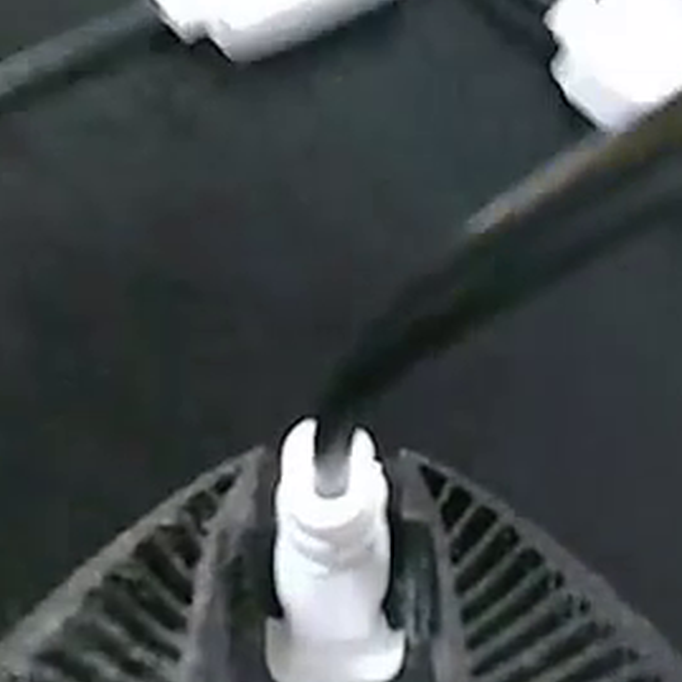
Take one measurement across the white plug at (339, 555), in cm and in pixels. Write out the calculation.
True span ≈ 1.2 cm
Endpoints: (275, 555), (389, 555)
Span in pixels = 389 − 275 = 114 px
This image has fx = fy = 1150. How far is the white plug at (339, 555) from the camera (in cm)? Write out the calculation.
Distance from the camera = focal length × true span / span in pixels = 1150 × 1.2 / 114 = 12.1 cm
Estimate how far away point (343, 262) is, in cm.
24.7
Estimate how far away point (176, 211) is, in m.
0.242
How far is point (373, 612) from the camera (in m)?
0.129
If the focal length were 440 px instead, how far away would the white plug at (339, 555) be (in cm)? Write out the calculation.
Distance from the camera = focal length × true span / span in pixels = 440 × 1.2 / 114 = 4.6 cm
